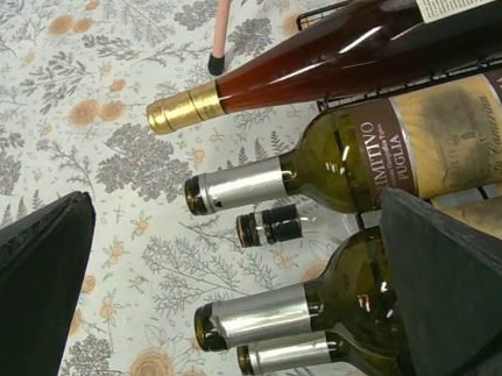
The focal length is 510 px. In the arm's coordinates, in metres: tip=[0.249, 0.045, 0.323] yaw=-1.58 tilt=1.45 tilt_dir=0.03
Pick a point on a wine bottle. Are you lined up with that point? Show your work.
Wine bottle: at (500, 0)
Where the gripper would land if lowered straight down: (320, 322)
Gap right in the image ≈ 0.140 m
Gap up in the image ≈ 0.193 m
Image right, in the arm's axes = (cos(yaw), sin(yaw)) = (cos(-1.58), sin(-1.58)) = (-0.009, -1.000)
Image up, in the arm's axes = (-sin(yaw), cos(yaw)) = (1.000, -0.009)
Move = gap right * image right + gap up * image up = 0.140 * (-0.009, -1.000) + 0.193 * (1.000, -0.009) = (0.192, -0.142) m
Goal = tip + move = (0.249, 0.045) + (0.192, -0.142) = (0.441, -0.097) m
Length of the move = sqrt(0.192^2 + (-0.142)^2) = 0.239 m
Lined up (within 0.02 m)? 0.239 >= 0.02, so no
